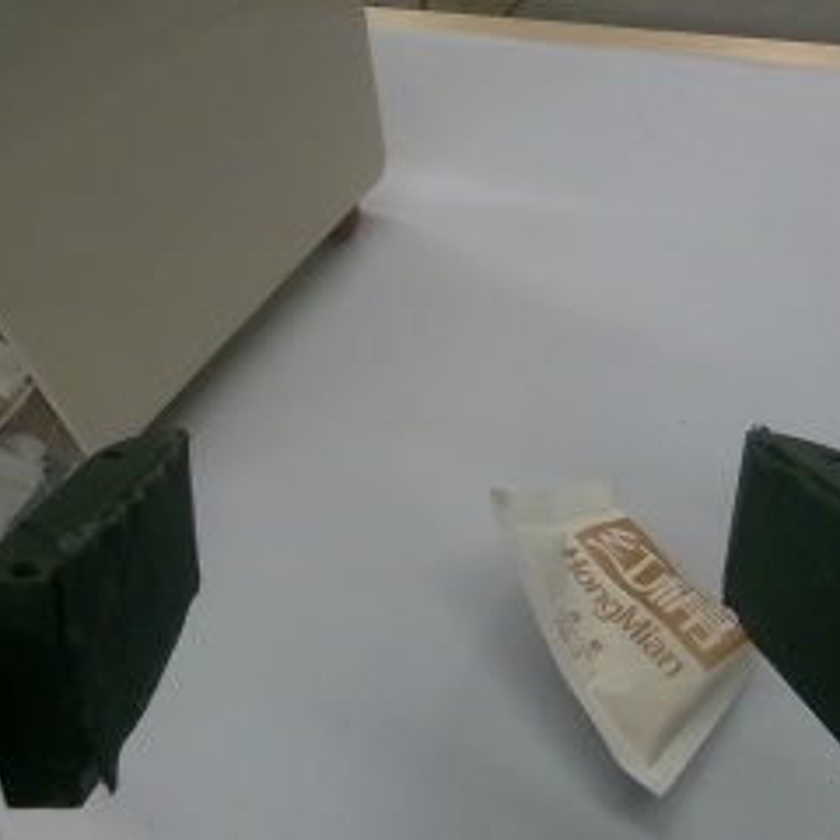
The thin white packet at pixel (652, 649) is at a depth of sixteen centimetres.
The estimate for the length of the thin white packet at pixel (652, 649) is six centimetres.
